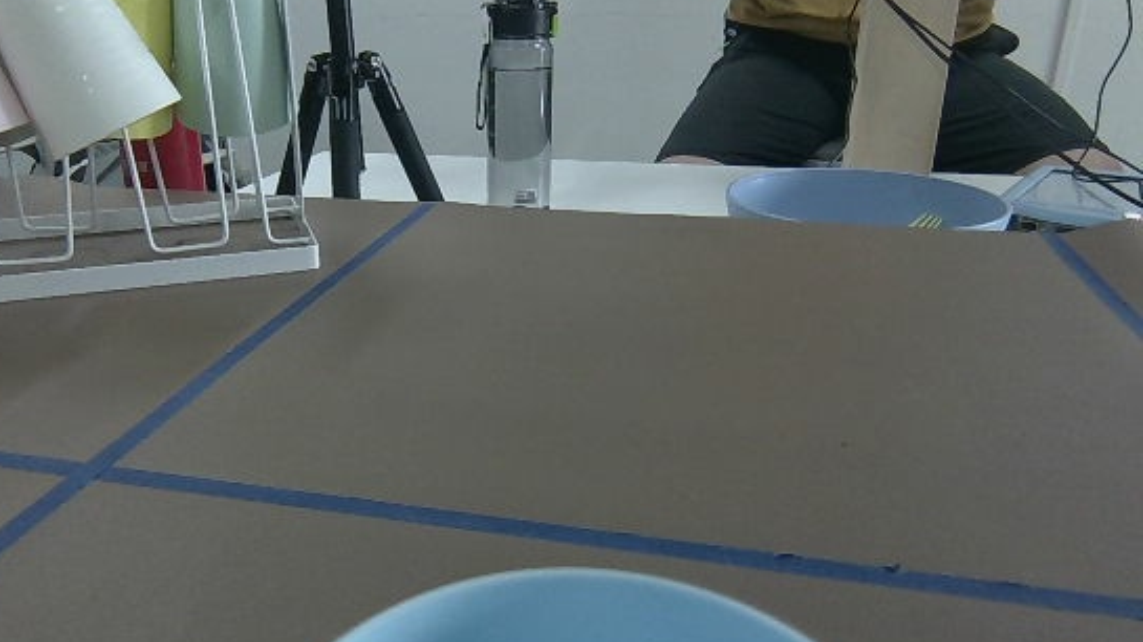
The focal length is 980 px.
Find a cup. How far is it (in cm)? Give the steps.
Location: (87, 76)
Edges: (14, 82), (127, 21)
Apparent span = sqrt((127 - 14)^2 + (82 - 21)^2) = 128 px
Physical span ≈ 6.4 cm
Depth = focal length * physical span / apparent span = 980 * 6.4 / 128 = 49.0 cm
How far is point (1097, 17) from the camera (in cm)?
215.1
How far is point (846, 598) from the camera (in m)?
0.27
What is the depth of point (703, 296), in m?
0.51
